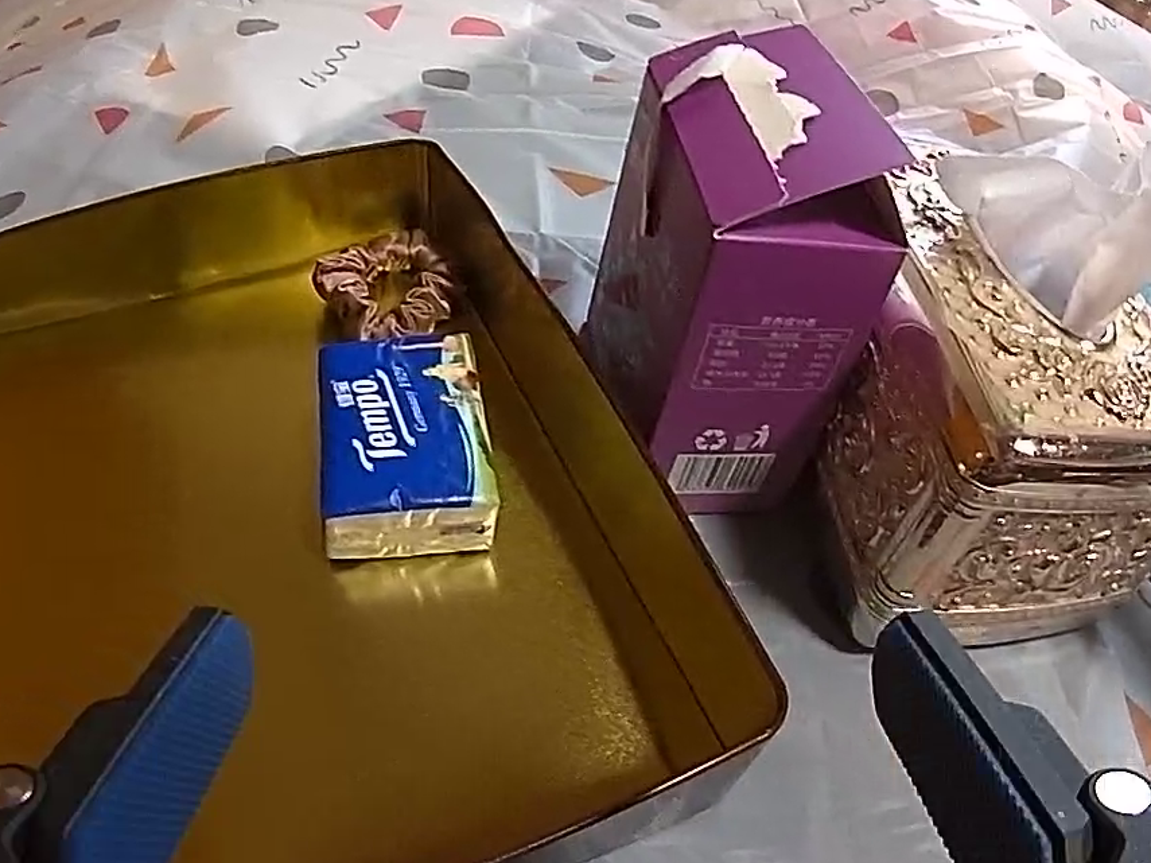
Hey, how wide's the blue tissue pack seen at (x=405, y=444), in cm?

5.1

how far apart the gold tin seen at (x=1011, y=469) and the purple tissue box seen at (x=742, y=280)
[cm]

8.5

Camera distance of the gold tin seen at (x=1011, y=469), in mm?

185

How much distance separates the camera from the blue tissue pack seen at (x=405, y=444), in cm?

24.6

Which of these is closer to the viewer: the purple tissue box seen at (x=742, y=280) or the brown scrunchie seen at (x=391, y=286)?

purple tissue box

